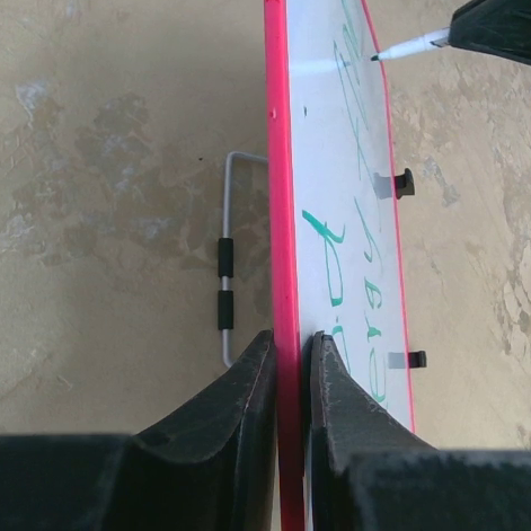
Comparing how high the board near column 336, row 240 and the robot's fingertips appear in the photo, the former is higher.
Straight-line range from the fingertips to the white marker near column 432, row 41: 21.6 cm.
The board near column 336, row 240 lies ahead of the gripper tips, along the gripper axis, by 5.7 cm.
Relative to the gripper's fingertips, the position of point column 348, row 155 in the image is higher.
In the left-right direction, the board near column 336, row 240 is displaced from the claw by 1.4 cm right.
